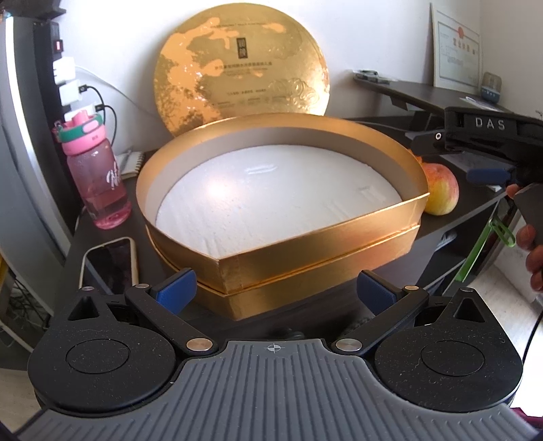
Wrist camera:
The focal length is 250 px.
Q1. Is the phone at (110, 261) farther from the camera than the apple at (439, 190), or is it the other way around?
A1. The apple

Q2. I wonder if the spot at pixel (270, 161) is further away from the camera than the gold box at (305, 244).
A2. Yes

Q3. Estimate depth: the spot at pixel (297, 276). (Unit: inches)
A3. 8.3 inches

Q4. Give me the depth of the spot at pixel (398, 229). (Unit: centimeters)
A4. 24.0 centimeters

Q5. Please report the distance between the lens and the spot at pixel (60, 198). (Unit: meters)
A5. 0.351 meters

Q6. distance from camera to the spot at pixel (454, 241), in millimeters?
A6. 608 millimeters

